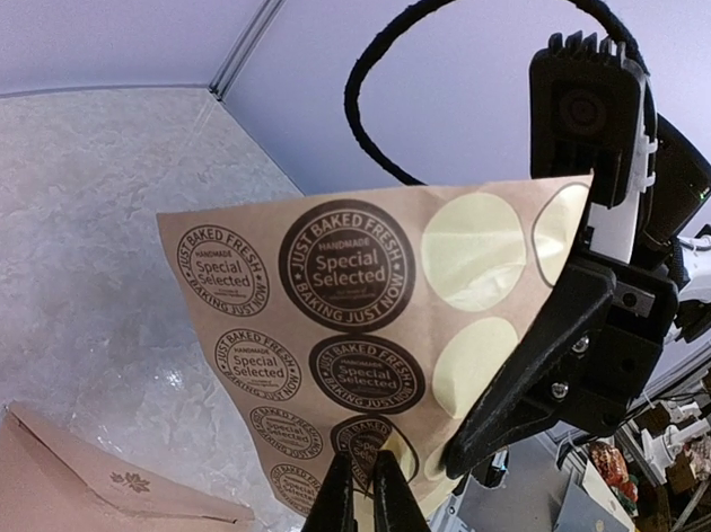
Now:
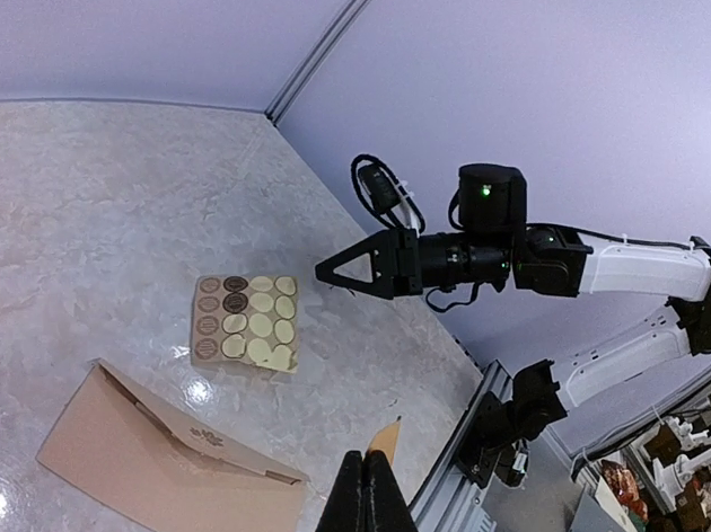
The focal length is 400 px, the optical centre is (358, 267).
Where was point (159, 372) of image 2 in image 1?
[77, 408]
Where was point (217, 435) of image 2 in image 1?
[144, 477]
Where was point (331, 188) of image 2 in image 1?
[283, 163]
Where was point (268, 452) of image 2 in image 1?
[205, 488]
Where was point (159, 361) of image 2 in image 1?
[77, 395]
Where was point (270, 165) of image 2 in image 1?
[210, 145]
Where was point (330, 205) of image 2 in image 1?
[278, 184]
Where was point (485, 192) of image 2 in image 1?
moved
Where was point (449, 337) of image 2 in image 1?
hidden
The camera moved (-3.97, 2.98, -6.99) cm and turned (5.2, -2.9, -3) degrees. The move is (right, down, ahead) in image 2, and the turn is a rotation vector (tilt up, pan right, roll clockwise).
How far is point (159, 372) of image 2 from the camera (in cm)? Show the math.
In image 1: (77, 408)
Lens distortion: too large to triangulate
Depth: about 32.3 cm
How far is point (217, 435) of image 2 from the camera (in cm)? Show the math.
In image 1: (144, 477)
Lens distortion: too large to triangulate
Depth: about 31.7 cm
